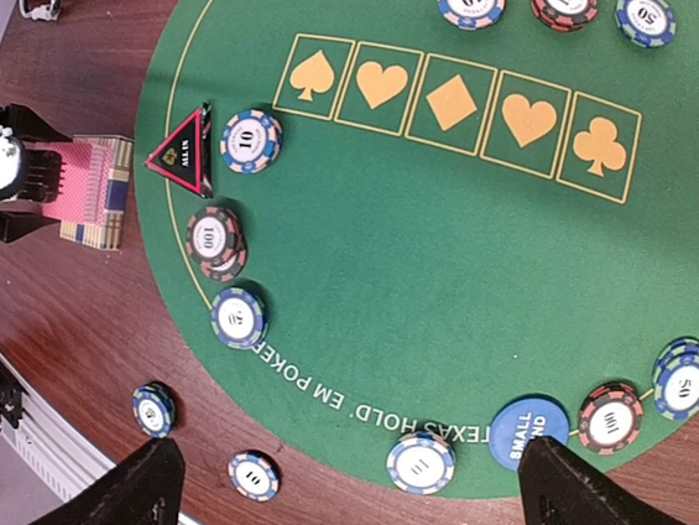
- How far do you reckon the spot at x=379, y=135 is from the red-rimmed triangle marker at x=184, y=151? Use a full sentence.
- In the real scene, the spot at x=379, y=135 and the red-rimmed triangle marker at x=184, y=151 are separated by 135 mm, point to point.
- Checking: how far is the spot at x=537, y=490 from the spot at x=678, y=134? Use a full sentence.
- The distance separating the spot at x=537, y=490 and the spot at x=678, y=134 is roughly 218 mm.
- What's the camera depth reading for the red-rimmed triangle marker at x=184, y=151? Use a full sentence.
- The estimated depth of the red-rimmed triangle marker at x=184, y=151 from the camera is 269 mm.
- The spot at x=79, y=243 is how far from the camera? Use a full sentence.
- The distance from the camera to the spot at x=79, y=243 is 327 mm.
